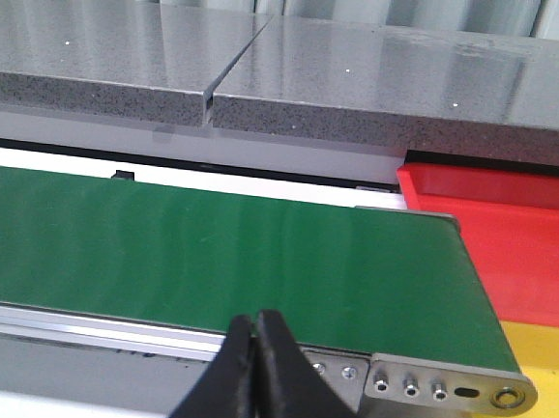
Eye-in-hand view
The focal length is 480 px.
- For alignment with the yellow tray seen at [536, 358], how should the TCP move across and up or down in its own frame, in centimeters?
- 18.9 centimeters right and 13.2 centimeters down
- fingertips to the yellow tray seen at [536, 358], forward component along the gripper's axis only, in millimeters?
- 177 millimeters
